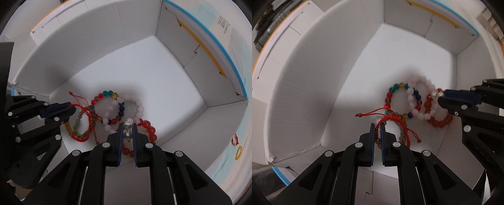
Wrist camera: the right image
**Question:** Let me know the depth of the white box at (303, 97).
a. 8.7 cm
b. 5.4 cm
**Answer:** a

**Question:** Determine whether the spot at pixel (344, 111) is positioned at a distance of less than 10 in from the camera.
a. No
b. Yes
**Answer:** b

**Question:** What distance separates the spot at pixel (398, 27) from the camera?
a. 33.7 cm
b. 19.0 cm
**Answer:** b

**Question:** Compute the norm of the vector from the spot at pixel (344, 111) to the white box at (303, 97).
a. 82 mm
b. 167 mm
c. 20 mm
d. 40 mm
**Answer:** a

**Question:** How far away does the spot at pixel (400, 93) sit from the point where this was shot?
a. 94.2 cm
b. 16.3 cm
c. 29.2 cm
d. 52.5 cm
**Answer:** b

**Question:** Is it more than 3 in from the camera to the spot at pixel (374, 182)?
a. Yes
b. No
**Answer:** a

